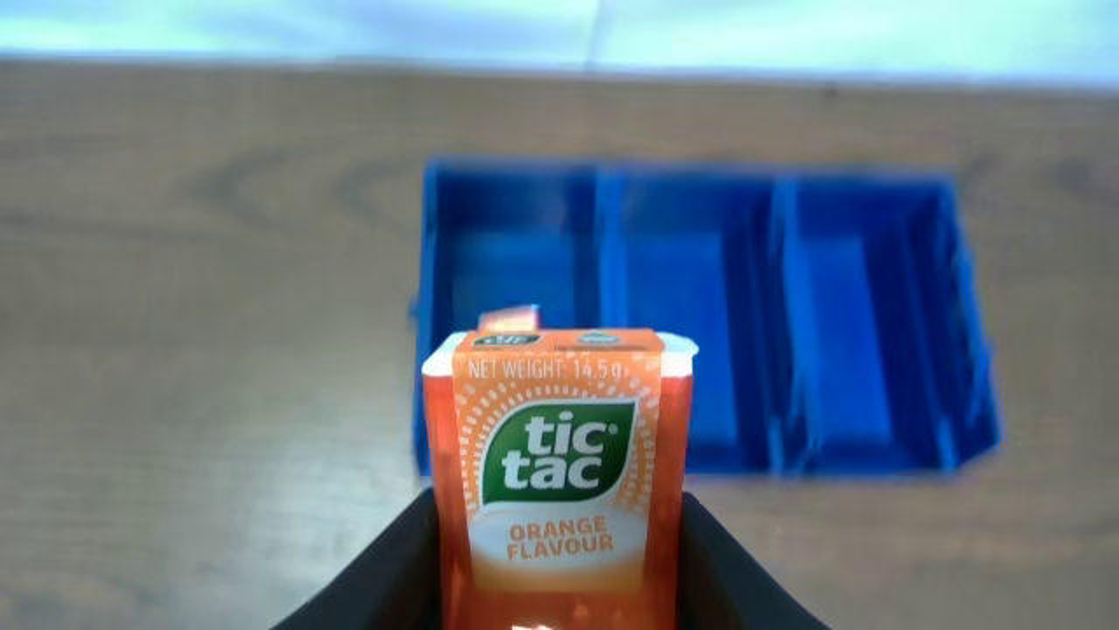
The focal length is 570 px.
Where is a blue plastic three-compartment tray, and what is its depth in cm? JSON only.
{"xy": [953, 333], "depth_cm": 30.6}
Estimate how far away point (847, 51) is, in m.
0.423
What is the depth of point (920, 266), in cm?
32.6
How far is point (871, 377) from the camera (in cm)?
37.5
